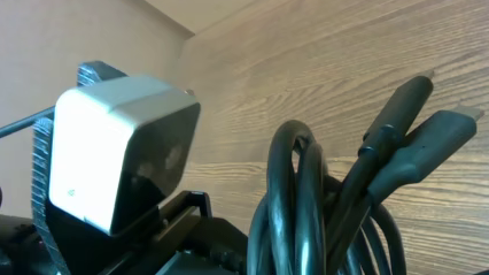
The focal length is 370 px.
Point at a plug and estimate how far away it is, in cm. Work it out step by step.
Location: (447, 130)
Edges: (409, 135), (435, 167)
Apparent size = √((435 - 409)² + (167 - 135)²) = 41 px
Real size ≈ 1.1 cm
Depth = focal length × real size / apparent size = 370 × 1.1 / 41 = 9.9 cm
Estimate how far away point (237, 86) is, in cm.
76.2
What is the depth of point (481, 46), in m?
0.404
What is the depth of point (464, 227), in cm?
36.1
